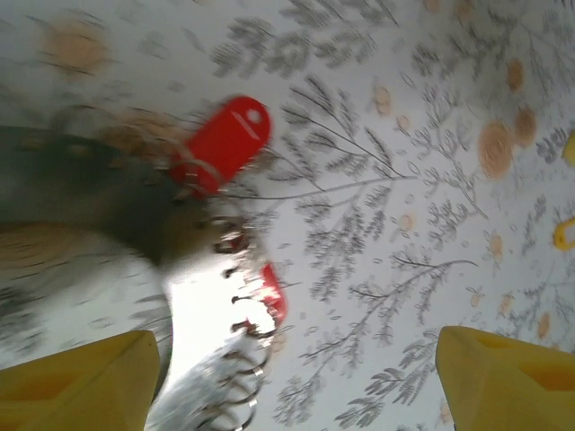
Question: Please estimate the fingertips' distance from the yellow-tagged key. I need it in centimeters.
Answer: 30.1

